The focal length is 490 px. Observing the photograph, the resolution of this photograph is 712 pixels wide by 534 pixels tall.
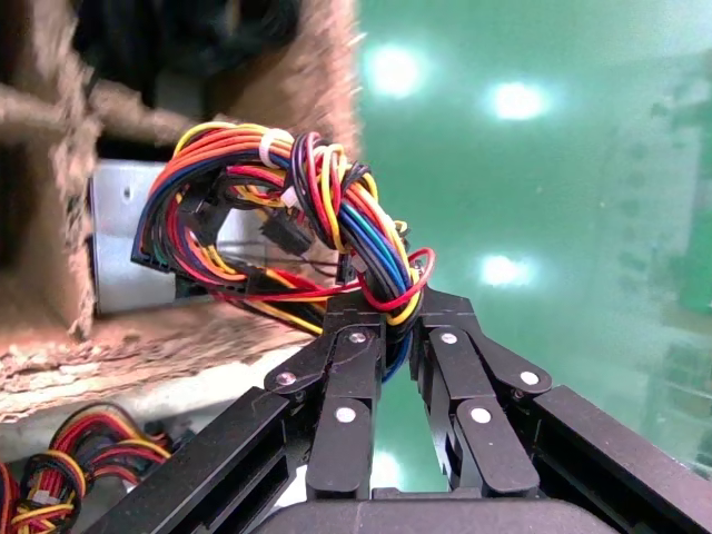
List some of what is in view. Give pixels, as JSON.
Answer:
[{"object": "power supply", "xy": [127, 239]}]

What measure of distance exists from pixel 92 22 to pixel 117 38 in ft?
0.034

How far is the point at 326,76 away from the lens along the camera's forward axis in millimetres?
218

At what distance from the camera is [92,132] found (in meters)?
0.195

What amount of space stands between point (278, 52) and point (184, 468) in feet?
0.691

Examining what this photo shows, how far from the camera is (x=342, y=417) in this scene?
88 millimetres

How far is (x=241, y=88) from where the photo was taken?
0.270 m

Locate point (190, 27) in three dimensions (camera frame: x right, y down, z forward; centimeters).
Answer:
(-7.3, -10.7, 21.7)

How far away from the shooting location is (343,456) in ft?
0.257

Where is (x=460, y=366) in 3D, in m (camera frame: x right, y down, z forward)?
(0.022, 0.021, 0.103)

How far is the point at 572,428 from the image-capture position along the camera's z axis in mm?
85

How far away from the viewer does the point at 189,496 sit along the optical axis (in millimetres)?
72

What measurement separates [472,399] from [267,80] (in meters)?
0.210

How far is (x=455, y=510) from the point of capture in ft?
0.210
